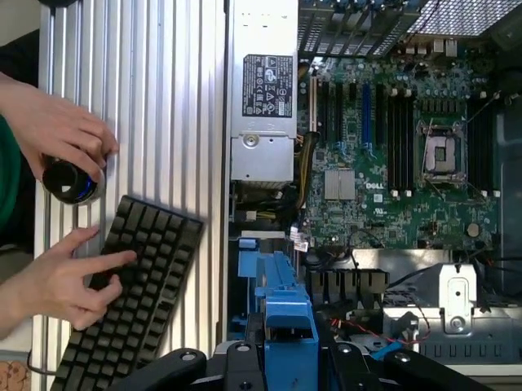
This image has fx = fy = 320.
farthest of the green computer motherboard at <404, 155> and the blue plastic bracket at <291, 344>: The green computer motherboard.
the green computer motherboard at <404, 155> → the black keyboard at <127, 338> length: 0.476 meters.
